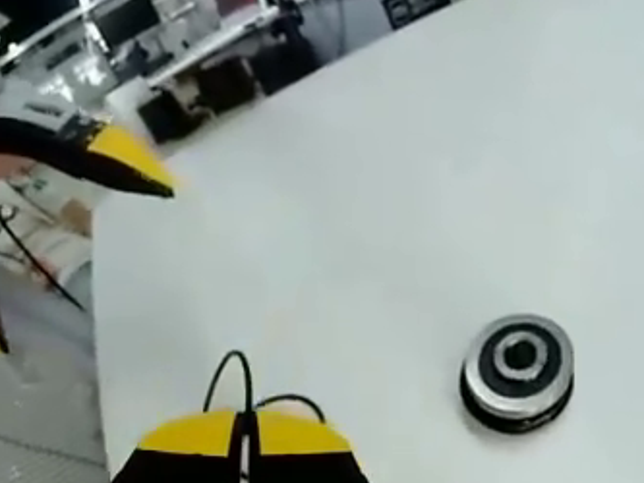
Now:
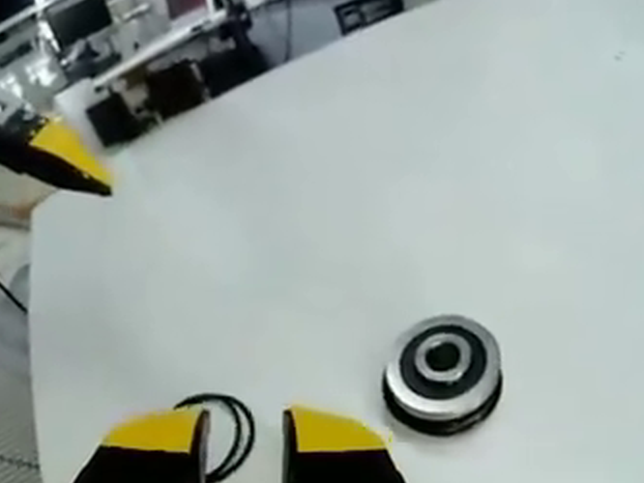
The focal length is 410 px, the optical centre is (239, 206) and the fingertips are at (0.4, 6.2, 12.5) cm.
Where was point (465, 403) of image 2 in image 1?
[539, 402]
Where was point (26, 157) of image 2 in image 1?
[84, 162]
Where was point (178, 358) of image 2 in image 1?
[252, 355]
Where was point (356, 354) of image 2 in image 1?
[430, 352]
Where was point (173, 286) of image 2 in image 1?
[243, 284]
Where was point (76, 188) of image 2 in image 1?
[137, 191]
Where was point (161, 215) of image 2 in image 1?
[224, 212]
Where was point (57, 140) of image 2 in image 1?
[114, 143]
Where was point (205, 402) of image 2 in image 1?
[282, 400]
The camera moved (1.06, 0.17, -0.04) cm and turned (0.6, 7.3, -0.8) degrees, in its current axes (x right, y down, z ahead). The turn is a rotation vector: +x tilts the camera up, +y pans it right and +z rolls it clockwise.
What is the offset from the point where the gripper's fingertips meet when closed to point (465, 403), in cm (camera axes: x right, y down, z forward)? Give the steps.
In image 1: (539, 402)
Lens distortion: too large to triangulate
Depth by eye ≈ 10.4 cm
Right of the camera ≈ 7.1 cm
Down from the camera ≈ 6.2 cm
Offset = (right, down, depth) − fingertips = (7.1, 6.2, 10.4) − (0.4, 6.2, 12.5) = (6.7, 0.0, -2.1) cm
If I closed now, would that point be between the fingertips? no
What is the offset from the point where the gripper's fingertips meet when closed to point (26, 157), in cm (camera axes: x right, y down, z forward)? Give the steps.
In image 1: (84, 162)
Lens distortion: too large to triangulate
Depth by eye ≈ 18.0 cm
Right of the camera ≈ -10.4 cm
Down from the camera ≈ -2.4 cm
Offset = (right, down, depth) − fingertips = (-10.4, -2.4, 18.0) − (0.4, 6.2, 12.5) = (-10.8, -8.6, 5.5) cm
If I closed now, would that point be between the fingertips? no
